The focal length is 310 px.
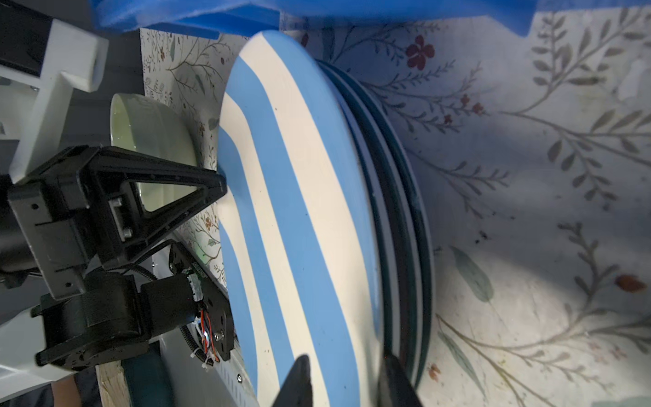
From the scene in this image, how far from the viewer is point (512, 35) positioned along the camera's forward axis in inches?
4.17

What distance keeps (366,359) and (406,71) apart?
0.116 m

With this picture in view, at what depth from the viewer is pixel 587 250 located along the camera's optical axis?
97 mm

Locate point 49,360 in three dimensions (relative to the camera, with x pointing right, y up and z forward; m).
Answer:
(-0.259, -0.139, 0.316)

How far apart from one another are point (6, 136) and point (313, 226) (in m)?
0.211

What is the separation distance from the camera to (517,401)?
0.122 meters

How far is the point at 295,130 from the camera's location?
0.434 ft

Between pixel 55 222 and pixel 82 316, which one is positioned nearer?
pixel 55 222

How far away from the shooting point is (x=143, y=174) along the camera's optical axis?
21.1cm

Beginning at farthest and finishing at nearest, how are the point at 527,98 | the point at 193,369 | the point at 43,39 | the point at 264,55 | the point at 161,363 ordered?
the point at 161,363
the point at 193,369
the point at 43,39
the point at 264,55
the point at 527,98

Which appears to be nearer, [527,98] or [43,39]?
[527,98]

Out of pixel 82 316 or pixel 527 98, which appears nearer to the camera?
pixel 527 98

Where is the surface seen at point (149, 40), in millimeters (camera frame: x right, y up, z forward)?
(-266, 233, 487)

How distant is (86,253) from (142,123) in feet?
0.567

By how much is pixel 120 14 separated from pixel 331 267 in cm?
14.4

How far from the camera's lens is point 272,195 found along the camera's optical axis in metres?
0.164

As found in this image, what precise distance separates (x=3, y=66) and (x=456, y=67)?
0.225 meters

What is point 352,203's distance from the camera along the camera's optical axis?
4.01 inches

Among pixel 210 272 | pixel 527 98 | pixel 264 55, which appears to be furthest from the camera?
pixel 210 272

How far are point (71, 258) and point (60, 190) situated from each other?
0.120 ft

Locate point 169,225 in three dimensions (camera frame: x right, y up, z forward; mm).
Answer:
(-110, -15, 231)

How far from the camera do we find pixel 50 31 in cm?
17.5

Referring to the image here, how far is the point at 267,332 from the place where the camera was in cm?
18.5
